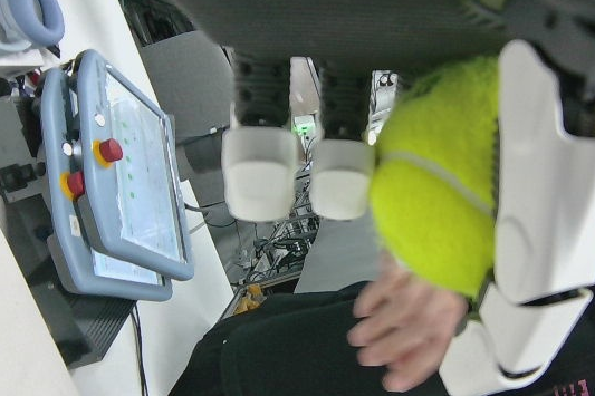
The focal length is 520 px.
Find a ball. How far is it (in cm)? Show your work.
Location: (435, 179)
Endpoints: (429, 281), (439, 70)
Size in pixels = sqrt((439 - 429)^2 + (281 - 70)^2) = 211 px
Physical size ≈ 4.8 cm
Depth = focal length * physical size / size in pixels = 520 * 4.8 / 211 = 11.8 cm
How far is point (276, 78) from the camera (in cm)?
13.1
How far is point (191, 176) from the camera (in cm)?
97.4
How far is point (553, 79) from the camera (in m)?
0.074
